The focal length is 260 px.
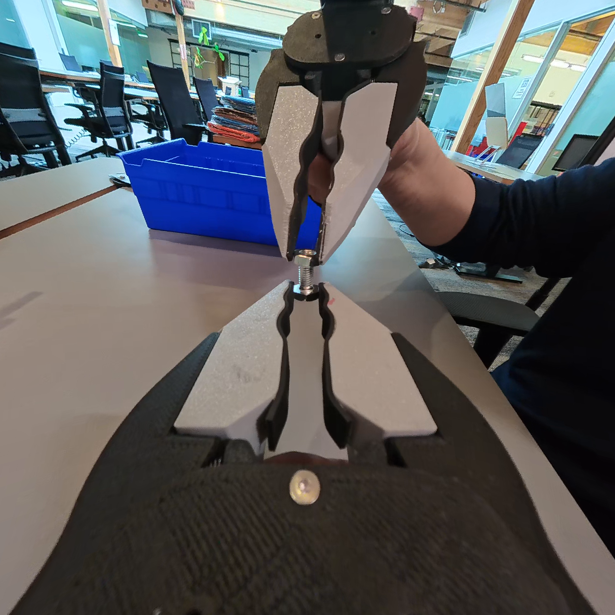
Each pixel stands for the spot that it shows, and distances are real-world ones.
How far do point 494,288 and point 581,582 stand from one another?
7.685 ft

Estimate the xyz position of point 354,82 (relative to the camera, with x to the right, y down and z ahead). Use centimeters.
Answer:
(2.7, -12.8, 14.6)

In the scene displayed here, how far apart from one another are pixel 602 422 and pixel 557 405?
37 millimetres

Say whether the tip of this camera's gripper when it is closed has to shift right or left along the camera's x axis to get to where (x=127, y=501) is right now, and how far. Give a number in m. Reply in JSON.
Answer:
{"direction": "left", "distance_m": 0.035}

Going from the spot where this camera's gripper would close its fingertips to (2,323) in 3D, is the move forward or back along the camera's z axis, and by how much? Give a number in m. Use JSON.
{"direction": "forward", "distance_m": 0.074}

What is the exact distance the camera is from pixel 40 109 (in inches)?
83.94

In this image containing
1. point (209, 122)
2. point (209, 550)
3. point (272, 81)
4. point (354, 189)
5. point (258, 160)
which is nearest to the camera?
point (209, 550)

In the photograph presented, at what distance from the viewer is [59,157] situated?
2770mm

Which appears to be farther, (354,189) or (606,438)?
(606,438)

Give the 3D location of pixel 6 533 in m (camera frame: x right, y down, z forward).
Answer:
(-0.149, 0.112, 0.128)

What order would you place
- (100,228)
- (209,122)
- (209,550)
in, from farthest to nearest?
(209,122) > (100,228) > (209,550)

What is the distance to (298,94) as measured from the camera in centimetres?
14.2

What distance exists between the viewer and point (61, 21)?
4.887m

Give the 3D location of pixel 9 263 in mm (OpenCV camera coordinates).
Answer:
(-338, -50, 293)

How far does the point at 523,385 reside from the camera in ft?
1.040

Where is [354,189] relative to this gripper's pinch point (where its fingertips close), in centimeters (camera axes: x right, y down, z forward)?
(2.3, -4.1, -3.0)

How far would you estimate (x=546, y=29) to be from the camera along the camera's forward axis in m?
3.733

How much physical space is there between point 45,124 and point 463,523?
3520 mm

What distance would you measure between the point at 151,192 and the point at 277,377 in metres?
0.400

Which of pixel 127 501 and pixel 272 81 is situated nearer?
pixel 127 501

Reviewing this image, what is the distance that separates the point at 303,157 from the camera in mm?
138

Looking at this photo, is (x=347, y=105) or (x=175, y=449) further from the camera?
(x=347, y=105)

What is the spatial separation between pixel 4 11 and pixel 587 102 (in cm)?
912.0

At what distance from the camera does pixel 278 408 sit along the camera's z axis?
7.1 centimetres

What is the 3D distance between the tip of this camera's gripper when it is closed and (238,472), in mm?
112

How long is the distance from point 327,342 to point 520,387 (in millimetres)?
353

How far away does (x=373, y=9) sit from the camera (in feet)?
0.482
